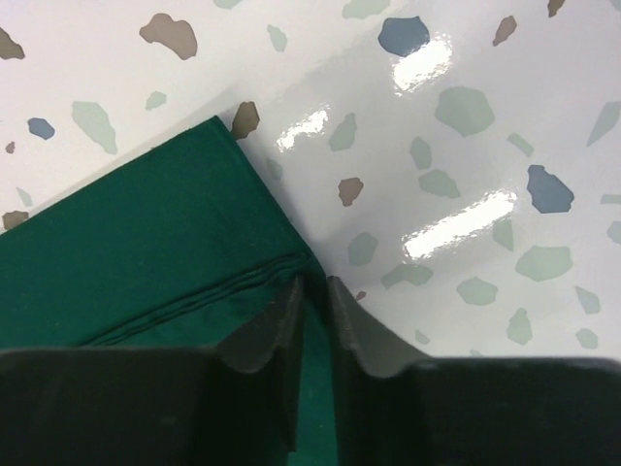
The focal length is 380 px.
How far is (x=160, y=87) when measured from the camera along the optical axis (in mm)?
130

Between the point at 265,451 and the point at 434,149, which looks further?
the point at 434,149

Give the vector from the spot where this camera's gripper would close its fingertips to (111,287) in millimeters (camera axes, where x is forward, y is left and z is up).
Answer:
(5, 83, -2)

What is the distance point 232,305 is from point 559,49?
0.473ft

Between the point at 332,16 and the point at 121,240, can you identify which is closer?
the point at 332,16

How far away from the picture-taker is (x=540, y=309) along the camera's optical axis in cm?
15.0

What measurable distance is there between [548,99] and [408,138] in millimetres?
46

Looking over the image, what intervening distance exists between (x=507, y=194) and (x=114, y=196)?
0.144 meters

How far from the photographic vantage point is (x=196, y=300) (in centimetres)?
15.3

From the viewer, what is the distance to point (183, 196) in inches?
5.51

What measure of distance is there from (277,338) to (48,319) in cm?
13.2

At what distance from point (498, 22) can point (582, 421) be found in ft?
0.407

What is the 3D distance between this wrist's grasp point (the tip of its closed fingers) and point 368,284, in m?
0.021

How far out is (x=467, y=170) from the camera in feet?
0.437

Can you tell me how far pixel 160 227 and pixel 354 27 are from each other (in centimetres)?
9.8

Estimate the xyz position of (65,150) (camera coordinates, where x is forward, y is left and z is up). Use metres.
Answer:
(0.140, 0.094, 0.033)

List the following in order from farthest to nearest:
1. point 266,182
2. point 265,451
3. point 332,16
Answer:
point 266,182
point 332,16
point 265,451

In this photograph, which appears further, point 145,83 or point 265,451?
point 145,83

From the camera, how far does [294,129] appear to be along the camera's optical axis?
0.132m

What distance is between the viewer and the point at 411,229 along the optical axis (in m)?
0.142

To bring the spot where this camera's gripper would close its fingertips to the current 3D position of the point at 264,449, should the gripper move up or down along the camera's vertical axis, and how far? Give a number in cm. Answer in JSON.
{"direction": "down", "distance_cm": 1.8}

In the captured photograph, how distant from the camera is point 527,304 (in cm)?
14.9

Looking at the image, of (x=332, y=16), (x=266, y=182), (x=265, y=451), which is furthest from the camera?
(x=266, y=182)

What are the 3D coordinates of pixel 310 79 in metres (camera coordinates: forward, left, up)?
(0.126, 0.003, 0.053)

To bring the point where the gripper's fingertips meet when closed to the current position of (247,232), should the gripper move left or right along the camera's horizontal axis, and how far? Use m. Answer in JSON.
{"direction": "left", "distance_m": 0.025}

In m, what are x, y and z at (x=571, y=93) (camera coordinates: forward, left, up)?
(0.122, -0.082, 0.047)

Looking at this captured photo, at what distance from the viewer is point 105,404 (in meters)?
0.031
